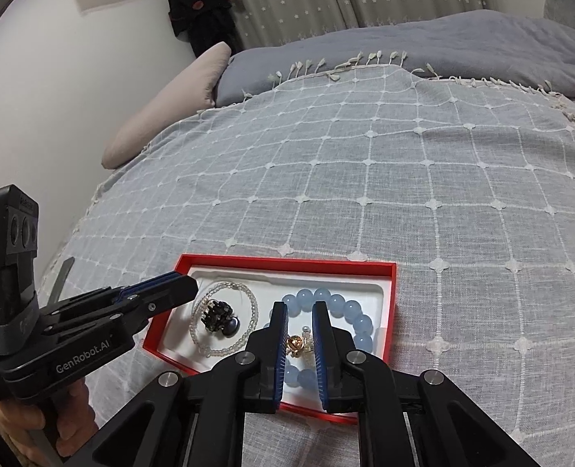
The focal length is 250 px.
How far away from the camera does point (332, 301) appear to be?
0.153 metres

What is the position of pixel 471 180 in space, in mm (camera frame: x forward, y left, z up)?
(219, -200, 61)

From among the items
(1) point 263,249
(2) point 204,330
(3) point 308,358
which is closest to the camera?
(3) point 308,358

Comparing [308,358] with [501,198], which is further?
[501,198]

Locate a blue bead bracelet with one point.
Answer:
(350, 308)

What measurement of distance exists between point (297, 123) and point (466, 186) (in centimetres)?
32.5

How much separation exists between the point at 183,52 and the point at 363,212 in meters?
2.362

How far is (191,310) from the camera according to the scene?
20.0cm

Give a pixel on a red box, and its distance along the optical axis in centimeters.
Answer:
(391, 284), 14.2 centimeters

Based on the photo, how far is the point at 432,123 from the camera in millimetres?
310

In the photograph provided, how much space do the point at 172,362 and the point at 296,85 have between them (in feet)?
2.157

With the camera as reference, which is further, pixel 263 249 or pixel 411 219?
pixel 263 249

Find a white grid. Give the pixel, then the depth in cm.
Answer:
(422, 182), 24.4 cm

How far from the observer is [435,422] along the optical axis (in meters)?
0.043

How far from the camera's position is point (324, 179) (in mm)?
301

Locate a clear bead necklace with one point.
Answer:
(252, 304)

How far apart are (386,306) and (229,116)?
632 millimetres

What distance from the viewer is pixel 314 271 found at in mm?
167

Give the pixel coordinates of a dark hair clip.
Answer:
[218,315]

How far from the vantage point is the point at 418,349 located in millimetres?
147

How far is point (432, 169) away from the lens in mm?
250

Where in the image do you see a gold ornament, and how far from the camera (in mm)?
(295, 344), 148 mm

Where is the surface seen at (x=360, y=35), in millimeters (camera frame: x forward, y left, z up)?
(687, -251, 730)
